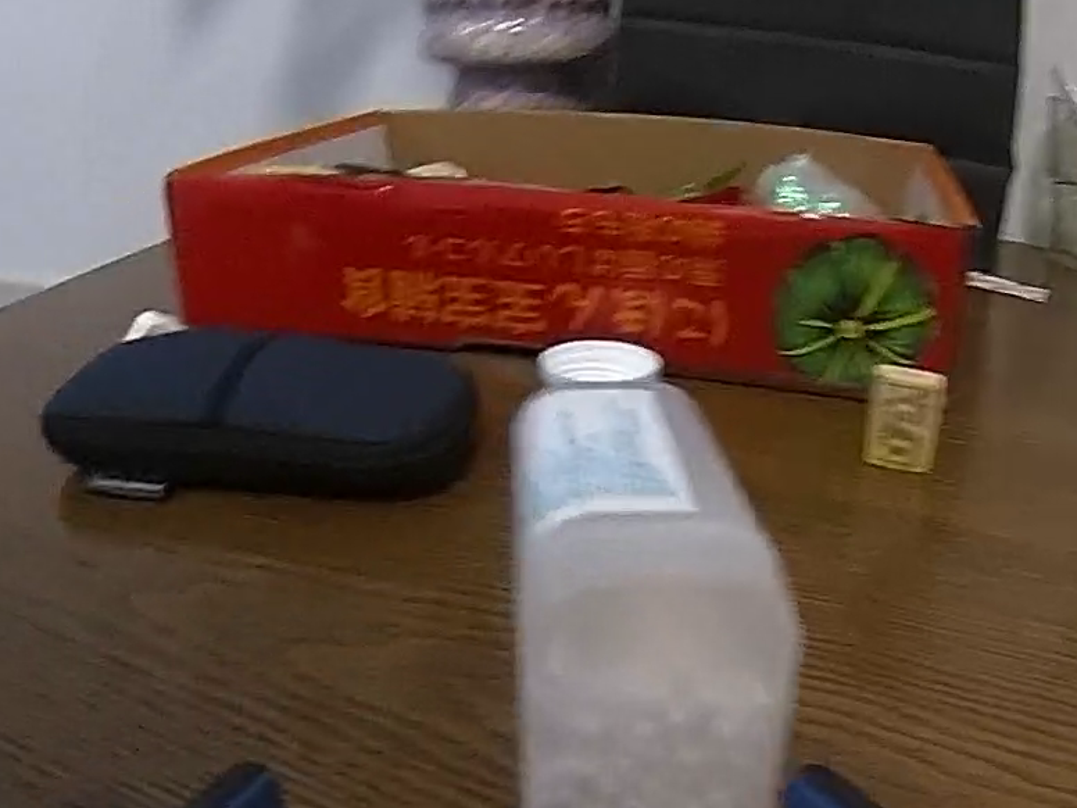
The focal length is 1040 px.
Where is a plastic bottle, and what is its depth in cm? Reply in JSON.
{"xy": [646, 621], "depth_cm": 15.2}
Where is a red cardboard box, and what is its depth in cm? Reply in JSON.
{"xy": [576, 288], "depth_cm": 37.3}
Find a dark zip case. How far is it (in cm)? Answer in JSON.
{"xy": [264, 415], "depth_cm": 29.4}
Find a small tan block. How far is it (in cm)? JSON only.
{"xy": [905, 415], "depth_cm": 31.3}
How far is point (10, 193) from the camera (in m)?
1.044
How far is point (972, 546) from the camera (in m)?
0.280
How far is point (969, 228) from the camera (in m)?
0.326
